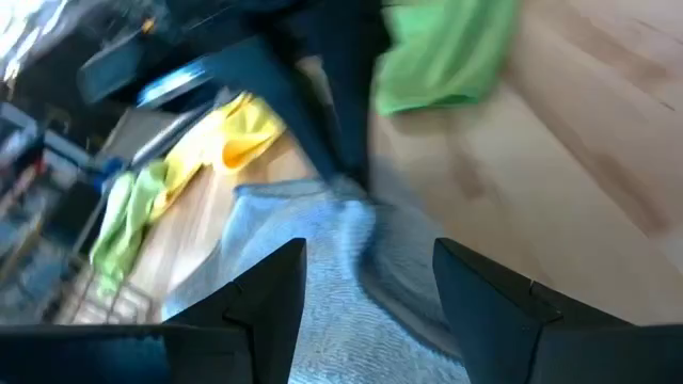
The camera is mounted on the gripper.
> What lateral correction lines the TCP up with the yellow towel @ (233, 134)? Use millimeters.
154 mm left.
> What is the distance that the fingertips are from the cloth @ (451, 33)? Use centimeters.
About 24.5 cm.
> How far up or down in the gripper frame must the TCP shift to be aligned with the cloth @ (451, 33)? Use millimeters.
84 mm up.
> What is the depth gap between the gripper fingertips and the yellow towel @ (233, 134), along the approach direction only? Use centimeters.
About 34.7 cm.
